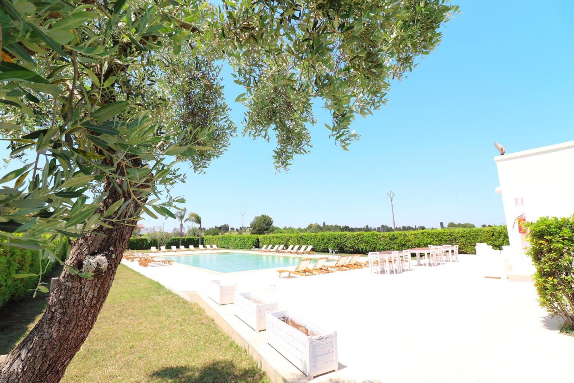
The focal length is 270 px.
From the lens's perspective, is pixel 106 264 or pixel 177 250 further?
pixel 177 250

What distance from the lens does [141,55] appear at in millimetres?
2830

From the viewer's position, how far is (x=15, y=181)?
3.78 feet

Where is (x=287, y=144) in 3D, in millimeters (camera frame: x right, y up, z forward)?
(2, 671, 3842)

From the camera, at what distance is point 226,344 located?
5254 mm

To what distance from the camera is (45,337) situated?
217 centimetres

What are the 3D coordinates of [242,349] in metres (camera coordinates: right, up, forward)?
(-0.82, -2.91, 5.00)

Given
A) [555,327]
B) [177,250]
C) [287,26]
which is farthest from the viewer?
[177,250]

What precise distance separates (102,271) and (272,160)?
2.42m

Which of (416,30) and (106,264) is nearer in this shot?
(106,264)

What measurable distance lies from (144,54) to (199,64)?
1313 millimetres

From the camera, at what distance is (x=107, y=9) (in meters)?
1.12

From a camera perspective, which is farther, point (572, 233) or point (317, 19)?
point (572, 233)

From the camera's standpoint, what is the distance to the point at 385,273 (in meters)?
12.8

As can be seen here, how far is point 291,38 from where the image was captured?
2.20 metres

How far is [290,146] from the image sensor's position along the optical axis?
388cm

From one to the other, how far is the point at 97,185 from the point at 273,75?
249 centimetres

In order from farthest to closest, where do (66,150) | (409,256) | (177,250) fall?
(177,250) → (409,256) → (66,150)

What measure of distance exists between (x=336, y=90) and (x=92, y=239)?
2329mm

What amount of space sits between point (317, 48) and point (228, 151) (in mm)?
3057

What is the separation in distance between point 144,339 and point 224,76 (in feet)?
17.9

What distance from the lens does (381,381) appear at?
3611mm

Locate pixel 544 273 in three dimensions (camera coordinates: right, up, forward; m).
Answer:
(4.81, -1.53, 5.07)
